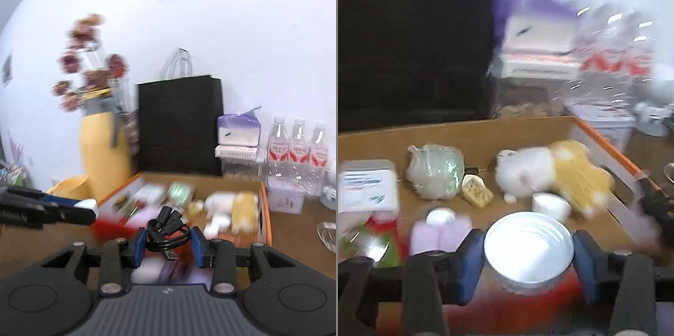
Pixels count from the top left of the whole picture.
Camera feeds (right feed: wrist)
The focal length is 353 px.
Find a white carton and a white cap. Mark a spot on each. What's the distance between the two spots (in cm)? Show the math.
White carton: pixel (368, 196), depth ≈ 29.7 cm
White cap: pixel (441, 216), depth ≈ 30.1 cm
Gap across the image ≈ 7.3 cm
Depth gap = 30.1 − 29.7 = 0.4 cm
Total distance = √(gap across the image² + depth gap²) = √(7.3² + 0.4²) = 7.3 cm
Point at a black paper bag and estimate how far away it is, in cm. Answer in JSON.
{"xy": [396, 26], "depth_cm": 35.3}
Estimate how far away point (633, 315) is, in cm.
6.7
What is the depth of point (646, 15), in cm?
55.0
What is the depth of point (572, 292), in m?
0.234
